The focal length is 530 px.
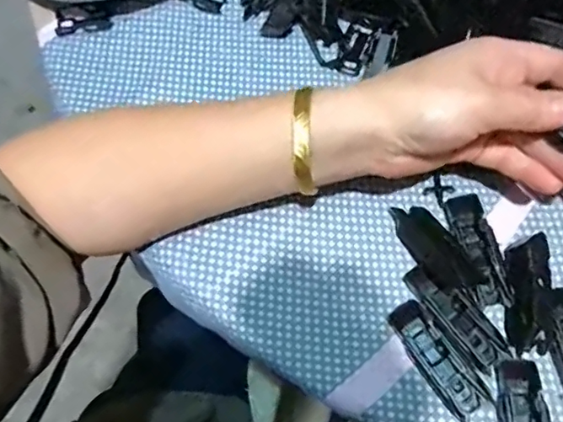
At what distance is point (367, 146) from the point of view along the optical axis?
248 mm

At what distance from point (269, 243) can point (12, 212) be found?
0.134m

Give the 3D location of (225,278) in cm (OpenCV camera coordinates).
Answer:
(-3.2, 3.9, 31.3)

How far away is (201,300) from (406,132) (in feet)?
0.507

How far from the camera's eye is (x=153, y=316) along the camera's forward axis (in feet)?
1.950

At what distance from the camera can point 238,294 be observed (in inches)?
12.18

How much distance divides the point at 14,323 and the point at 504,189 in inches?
10.86

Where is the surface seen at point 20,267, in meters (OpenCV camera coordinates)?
(-0.127, 0.028, 0.271)

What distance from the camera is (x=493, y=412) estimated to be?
27.0cm

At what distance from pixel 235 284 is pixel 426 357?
11.5cm

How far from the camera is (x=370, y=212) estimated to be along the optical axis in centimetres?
32.0

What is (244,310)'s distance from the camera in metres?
0.306

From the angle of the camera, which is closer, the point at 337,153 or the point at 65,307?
the point at 337,153

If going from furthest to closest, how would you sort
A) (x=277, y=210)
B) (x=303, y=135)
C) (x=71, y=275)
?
(x=277, y=210)
(x=71, y=275)
(x=303, y=135)

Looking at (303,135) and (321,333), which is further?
(321,333)

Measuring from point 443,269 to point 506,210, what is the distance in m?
0.057

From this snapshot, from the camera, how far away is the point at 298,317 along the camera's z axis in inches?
11.86

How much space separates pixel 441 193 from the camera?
12.53 inches

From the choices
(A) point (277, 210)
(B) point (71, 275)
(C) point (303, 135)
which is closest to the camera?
(C) point (303, 135)

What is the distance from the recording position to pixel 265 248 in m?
0.317

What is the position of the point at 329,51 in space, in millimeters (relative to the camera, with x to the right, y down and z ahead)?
(34, -110, 367)

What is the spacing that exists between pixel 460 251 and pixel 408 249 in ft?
0.099
